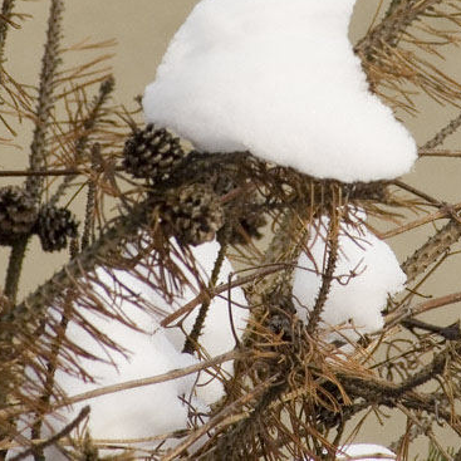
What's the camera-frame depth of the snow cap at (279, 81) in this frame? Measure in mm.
1059 millimetres
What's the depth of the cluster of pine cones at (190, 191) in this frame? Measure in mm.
1050 millimetres
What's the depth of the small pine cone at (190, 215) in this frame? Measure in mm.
1043 millimetres
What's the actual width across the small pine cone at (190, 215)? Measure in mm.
40 millimetres
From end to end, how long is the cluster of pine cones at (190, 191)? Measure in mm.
97 millimetres
